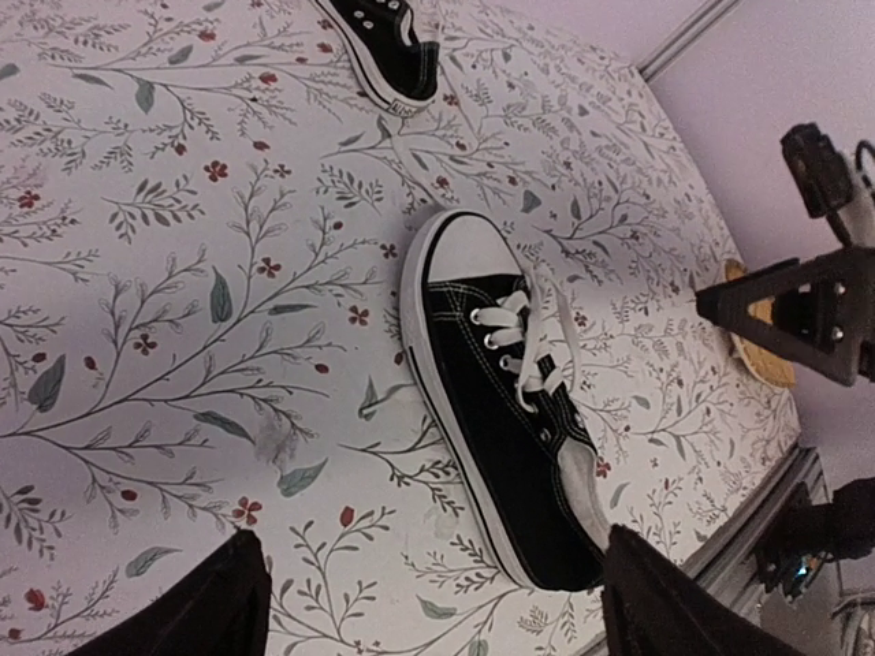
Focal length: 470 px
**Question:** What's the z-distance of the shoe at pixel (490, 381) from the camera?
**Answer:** Approx. 27.0 cm

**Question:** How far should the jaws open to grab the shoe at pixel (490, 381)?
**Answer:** Approx. 7.7 cm

